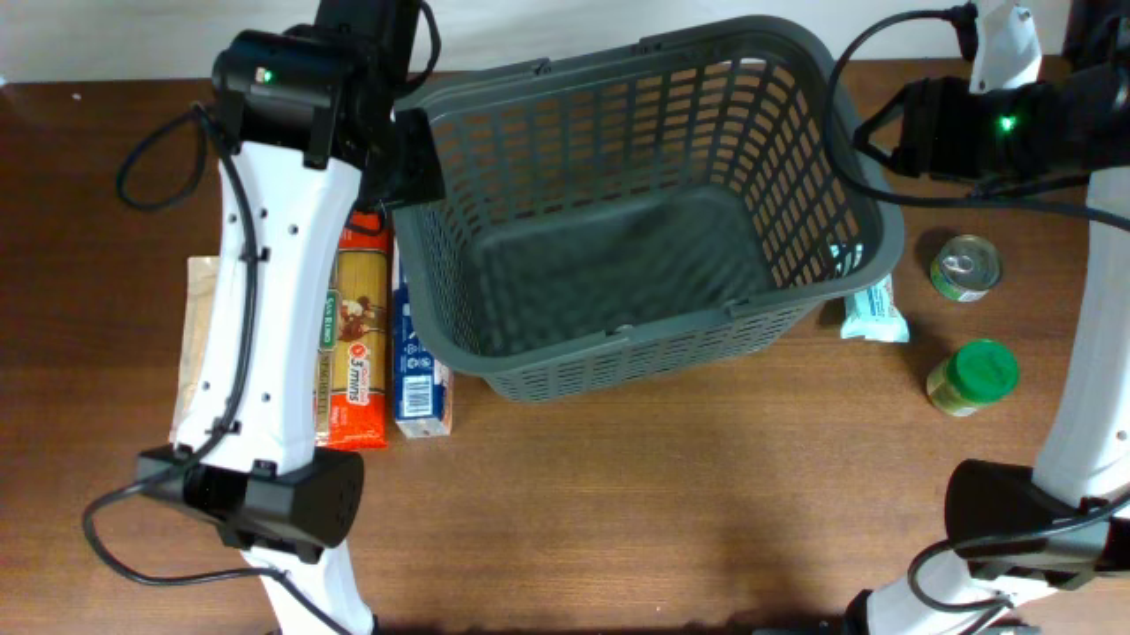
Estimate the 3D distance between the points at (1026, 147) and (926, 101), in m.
0.072
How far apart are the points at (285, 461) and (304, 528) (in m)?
0.042
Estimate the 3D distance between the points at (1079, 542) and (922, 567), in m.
0.209
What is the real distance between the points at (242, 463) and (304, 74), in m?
0.210
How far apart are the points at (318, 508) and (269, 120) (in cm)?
21.9
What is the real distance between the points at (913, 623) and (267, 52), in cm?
59.5
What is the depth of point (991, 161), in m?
0.538
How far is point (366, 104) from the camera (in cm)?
44.5
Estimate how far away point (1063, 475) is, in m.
0.430
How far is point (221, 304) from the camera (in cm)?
43.5
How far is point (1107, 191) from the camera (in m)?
0.420
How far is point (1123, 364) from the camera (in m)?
0.408
